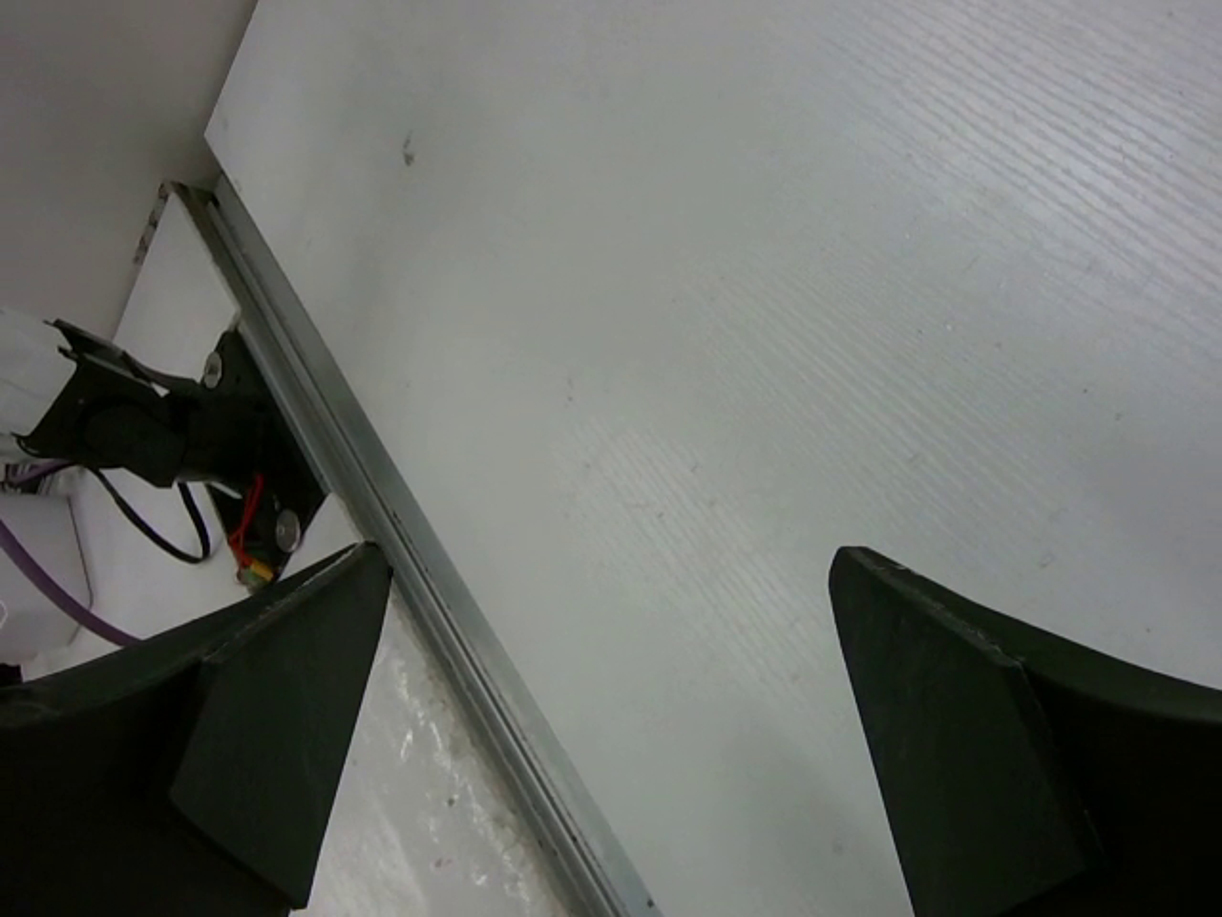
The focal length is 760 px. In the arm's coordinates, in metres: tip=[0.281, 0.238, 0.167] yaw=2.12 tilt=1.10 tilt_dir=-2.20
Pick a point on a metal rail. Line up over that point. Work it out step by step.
Metal rail: at (384, 516)
Going straight down, the gripper lands at: (875, 549)
Error right in the picture ~ -0.306 m
Error up in the picture ~ 0.019 m
Picture right, in the arm's axes = (cos(yaw), sin(yaw)) = (cos(2.12), sin(2.12)) = (-0.522, 0.853)
Picture up, in the arm's axes = (-sin(yaw), cos(yaw)) = (-0.853, -0.522)
Move = error right * picture right + error up * picture up = -0.306 * (-0.522, 0.853) + 0.019 * (-0.853, -0.522) = (0.144, -0.271) m
Goal = tip + move = (0.281, 0.238) + (0.144, -0.271) = (0.425, -0.033) m
Length of the move = sqrt(0.144**2 + (-0.271)**2) = 0.307 m
Lined up already (within 0.02 m)? 0.307 >= 0.02, so no
